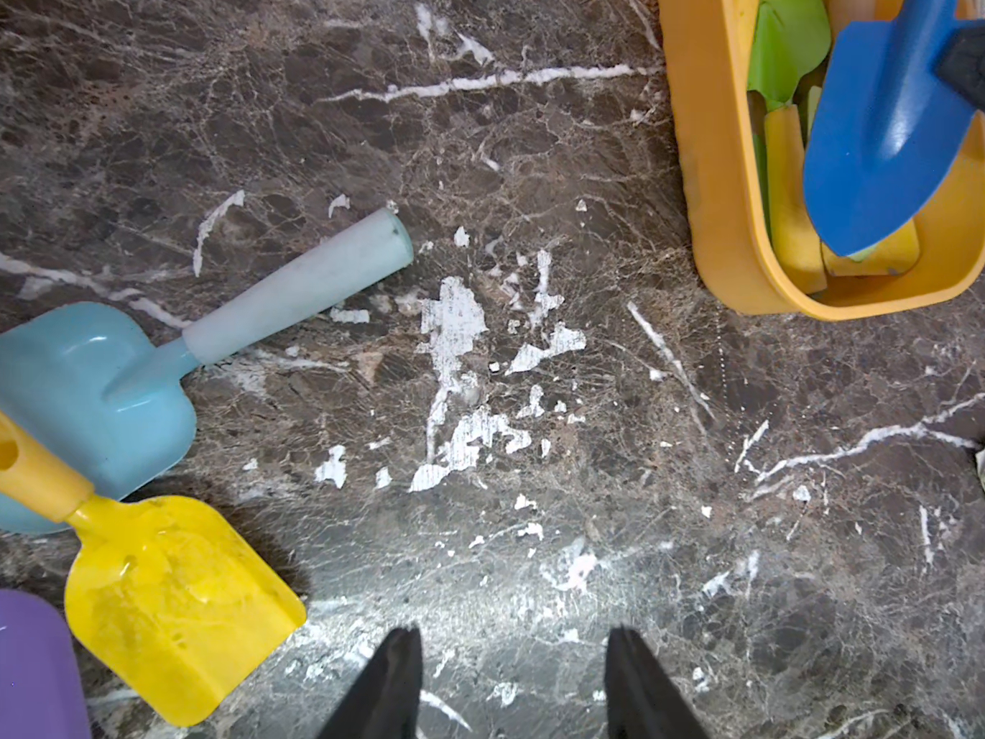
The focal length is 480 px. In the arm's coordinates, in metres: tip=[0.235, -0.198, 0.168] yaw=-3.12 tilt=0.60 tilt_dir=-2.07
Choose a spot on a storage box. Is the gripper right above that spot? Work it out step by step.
Storage box: pixel (732, 249)
Going straight down, the gripper lands at: (412, 500)
Offset right in the image: about 0.152 m
Offset up in the image: about 0.119 m
Image right, in the arm's axes = (cos(yaw), sin(yaw)) = (cos(-3.12), sin(-3.12)) = (-1.000, -0.022)
Image up, in the arm's axes = (-sin(yaw), cos(yaw)) = (0.022, -1.000)
Move = offset right * image right + offset up * image up = 0.152 * (-1.000, -0.022) + 0.119 * (0.022, -1.000) = (-0.149, -0.122) m
Target = tip + move = (0.235, -0.198) + (-0.149, -0.122) = (0.086, -0.320) m
Distance to move = sqrt((-0.149)^2 + (-0.122)^2) = 0.193 m
Lined up (within 0.02 m)? 0.193 >= 0.02, so no
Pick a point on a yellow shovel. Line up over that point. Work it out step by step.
Yellow shovel: pixel (181, 611)
Going straight down, the gripper lands at: (412, 500)
Offset right in the image: about -0.101 m
Offset up in the image: about -0.040 m
Image right, in the arm's axes = (cos(yaw), sin(yaw)) = (cos(-3.12), sin(-3.12)) = (-1.000, -0.022)
Image up, in the arm's axes = (-sin(yaw), cos(yaw)) = (0.022, -1.000)
Move = offset right * image right + offset up * image up = -0.101 * (-1.000, -0.022) + (-0.040) * (0.022, -1.000) = (0.100, 0.042) m
Target = tip + move = (0.235, -0.198) + (0.100, 0.042) = (0.335, -0.156) m
Distance to move = sqrt(0.100^2 + 0.042^2) = 0.108 m
Already lined up (within 0.02 m)? 0.108 >= 0.02, so no
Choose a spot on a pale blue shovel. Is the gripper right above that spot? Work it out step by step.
Pale blue shovel: pixel (76, 372)
Going straight down, the gripper lands at: (412, 500)
Offset right in the image: about -0.138 m
Offset up in the image: about 0.059 m
Image right, in the arm's axes = (cos(yaw), sin(yaw)) = (cos(-3.12), sin(-3.12)) = (-1.000, -0.022)
Image up, in the arm's axes = (-sin(yaw), cos(yaw)) = (0.022, -1.000)
Move = offset right * image right + offset up * image up = -0.138 * (-1.000, -0.022) + 0.059 * (0.022, -1.000) = (0.139, -0.056) m
Target = tip + move = (0.235, -0.198) + (0.139, -0.056) = (0.374, -0.254) m
Distance to move = sqrt(0.139^2 + (-0.056)^2) = 0.150 m
Lined up (within 0.02 m)? 0.150 >= 0.02, so no
